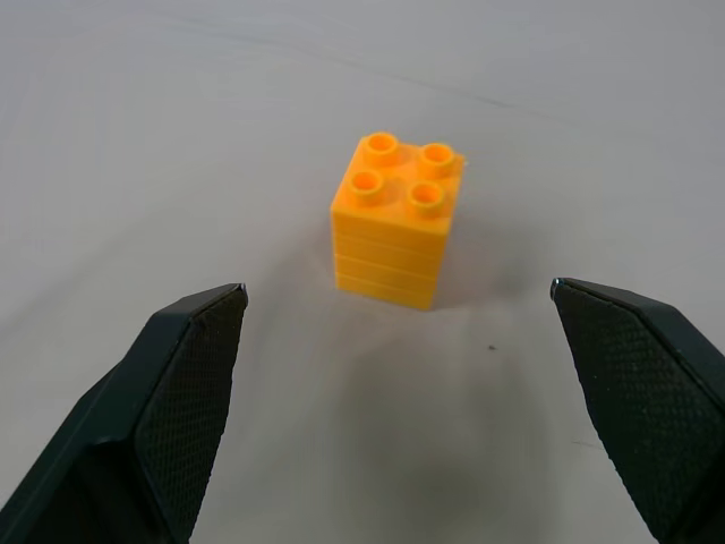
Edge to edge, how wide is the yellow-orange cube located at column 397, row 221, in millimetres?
Roughly 33mm.
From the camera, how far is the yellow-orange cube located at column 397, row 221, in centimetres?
Roughly 12.0cm.
